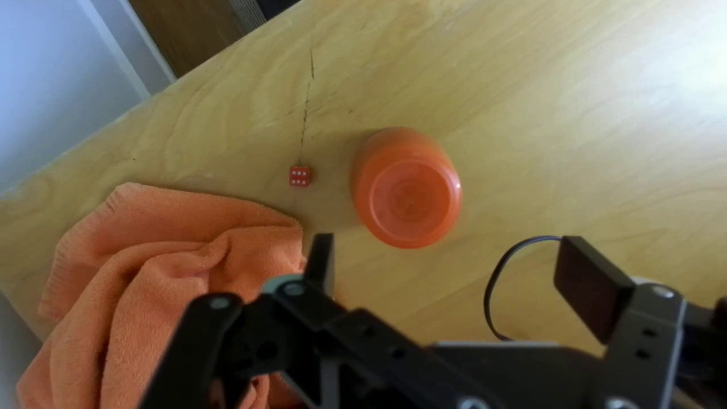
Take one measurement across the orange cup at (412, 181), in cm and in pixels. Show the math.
True size ≈ 6.3 cm
Edges: (362, 220), (447, 156)
Size in the image = √((447 - 362)² + (220 - 156)²) = 106 px
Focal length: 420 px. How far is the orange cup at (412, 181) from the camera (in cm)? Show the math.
Depth = focal length × true size / size in the image = 420 × 6.3 / 106 = 25.0 cm
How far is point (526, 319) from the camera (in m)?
0.36
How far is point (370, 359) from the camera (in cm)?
8.2
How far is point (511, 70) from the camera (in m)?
0.32
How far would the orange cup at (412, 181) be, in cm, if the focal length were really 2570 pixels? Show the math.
Depth = focal length × true size / size in the image = 2570 × 6.3 / 106 = 152.7 cm
